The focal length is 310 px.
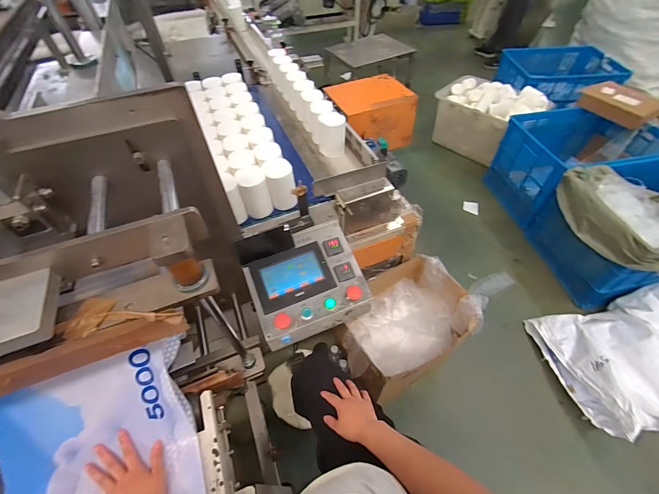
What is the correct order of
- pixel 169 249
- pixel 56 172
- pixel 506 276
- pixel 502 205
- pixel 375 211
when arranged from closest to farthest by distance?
1. pixel 169 249
2. pixel 56 172
3. pixel 375 211
4. pixel 506 276
5. pixel 502 205

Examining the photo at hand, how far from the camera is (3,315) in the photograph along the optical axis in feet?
1.282

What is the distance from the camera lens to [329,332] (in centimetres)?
148.9

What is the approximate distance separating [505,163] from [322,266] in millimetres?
1803

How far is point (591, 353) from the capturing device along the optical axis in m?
1.444

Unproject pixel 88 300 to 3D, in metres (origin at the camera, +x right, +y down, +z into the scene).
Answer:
(-0.368, 0.081, 0.466)

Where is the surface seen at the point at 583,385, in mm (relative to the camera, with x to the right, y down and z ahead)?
(1152, 629, 1385)

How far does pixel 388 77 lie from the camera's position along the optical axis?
4.458ft

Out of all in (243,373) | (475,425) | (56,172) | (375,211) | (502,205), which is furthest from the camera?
(502,205)

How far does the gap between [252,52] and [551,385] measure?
2.366m

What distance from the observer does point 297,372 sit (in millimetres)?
835

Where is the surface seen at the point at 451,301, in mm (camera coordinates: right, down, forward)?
(500, 223, 1256)

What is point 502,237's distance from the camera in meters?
2.077

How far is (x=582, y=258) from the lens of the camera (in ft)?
5.346

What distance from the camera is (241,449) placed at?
1.337 metres

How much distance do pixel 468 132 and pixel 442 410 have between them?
6.510ft

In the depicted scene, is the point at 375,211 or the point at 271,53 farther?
the point at 271,53

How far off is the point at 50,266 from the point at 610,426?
6.309 ft

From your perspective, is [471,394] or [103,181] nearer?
[103,181]

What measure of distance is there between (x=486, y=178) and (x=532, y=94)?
0.646 m

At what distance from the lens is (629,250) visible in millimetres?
1353

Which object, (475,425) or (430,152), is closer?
(475,425)

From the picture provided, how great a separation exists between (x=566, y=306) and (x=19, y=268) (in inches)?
88.66
